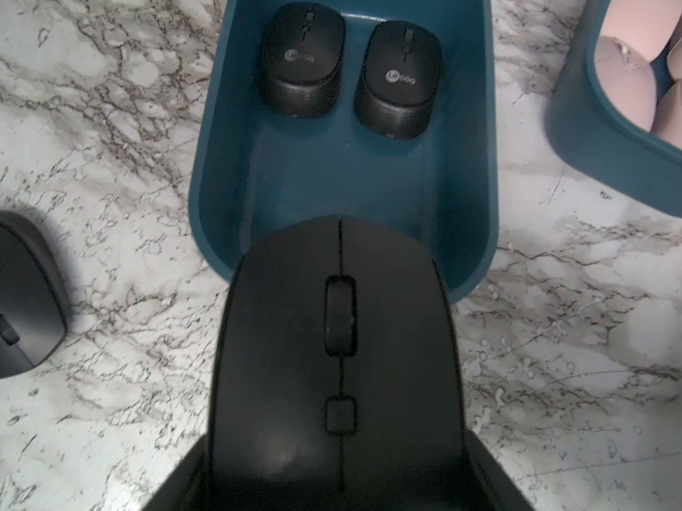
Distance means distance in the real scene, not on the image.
the spot at <34, 305>–the spot at <201, 424> distance: 11.8 centimetres
straight-line distance the spot at <108, 138> to the spot at <461, 26>: 26.7 centimetres
direct distance the spot at <525, 290>–the spot at <586, 484>: 11.7 centimetres
the spot at <34, 305> vs the spot at <664, 291> nearer: the spot at <34, 305>
viewer distance to the spot at <108, 138>: 27.3 centimetres
the spot at <525, 290> vs the spot at <201, 424> depth delta: 3.5 centimetres
the spot at <586, 484> observed depth: 23.1 centimetres
the spot at <461, 26> camera distance: 26.0 centimetres
